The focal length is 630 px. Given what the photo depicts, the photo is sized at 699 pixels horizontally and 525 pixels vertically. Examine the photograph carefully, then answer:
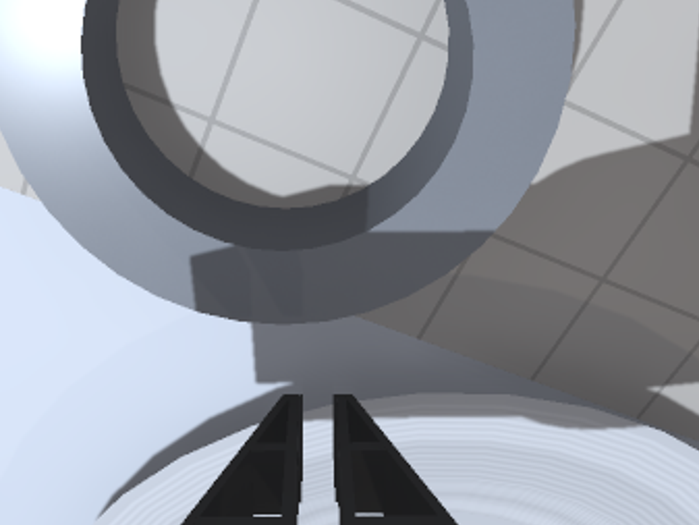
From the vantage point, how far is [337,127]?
5.92 inches

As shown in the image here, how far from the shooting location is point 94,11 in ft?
0.389

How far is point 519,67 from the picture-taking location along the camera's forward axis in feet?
0.402

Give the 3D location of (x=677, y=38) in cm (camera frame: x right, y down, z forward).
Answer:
(7.5, -5.2, 14.5)

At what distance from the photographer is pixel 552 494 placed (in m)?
0.198

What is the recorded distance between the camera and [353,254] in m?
0.140

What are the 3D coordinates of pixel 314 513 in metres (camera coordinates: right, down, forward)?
(-0.012, 0.078, 0.201)

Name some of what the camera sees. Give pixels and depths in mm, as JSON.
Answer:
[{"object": "plate", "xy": [552, 519], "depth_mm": 208}]

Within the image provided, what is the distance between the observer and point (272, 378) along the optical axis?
0.185 metres

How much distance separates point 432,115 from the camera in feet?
0.493

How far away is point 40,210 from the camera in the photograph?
0.512ft
